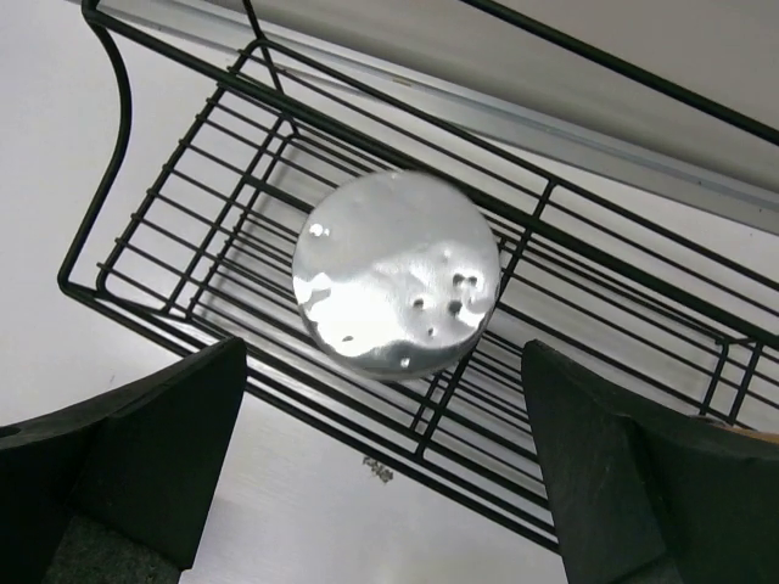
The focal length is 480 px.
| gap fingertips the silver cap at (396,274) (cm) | 3.1 |
